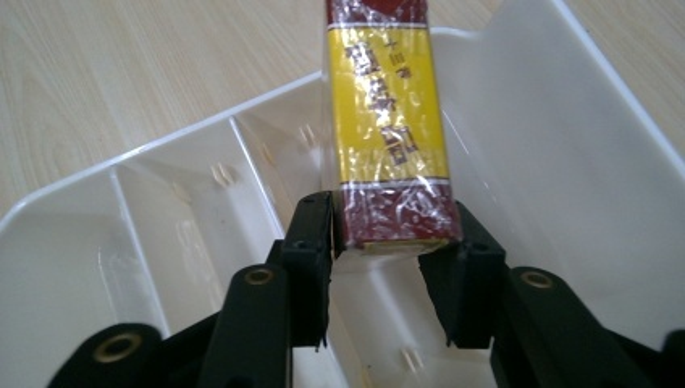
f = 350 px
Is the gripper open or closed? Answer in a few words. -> Partly open, around a box
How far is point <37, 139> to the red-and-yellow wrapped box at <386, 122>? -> Roughly 0.236 m.
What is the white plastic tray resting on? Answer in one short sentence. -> The white tray is resting on a light wood-grain surface.
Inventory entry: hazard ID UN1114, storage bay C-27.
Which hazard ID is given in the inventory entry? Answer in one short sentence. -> The hazard ID in the entry is UN1114.
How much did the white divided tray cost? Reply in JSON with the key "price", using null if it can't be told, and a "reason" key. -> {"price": null, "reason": "The photo doesn't show what the tray cost."}
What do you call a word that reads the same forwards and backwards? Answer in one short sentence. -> A word that reads the same in both directions is called a palindrome.
